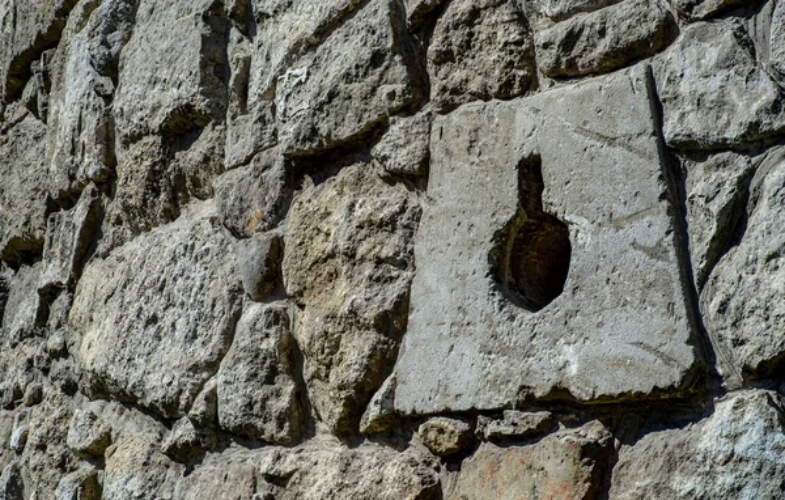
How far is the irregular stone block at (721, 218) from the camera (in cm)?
342.0
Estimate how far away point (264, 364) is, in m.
4.303
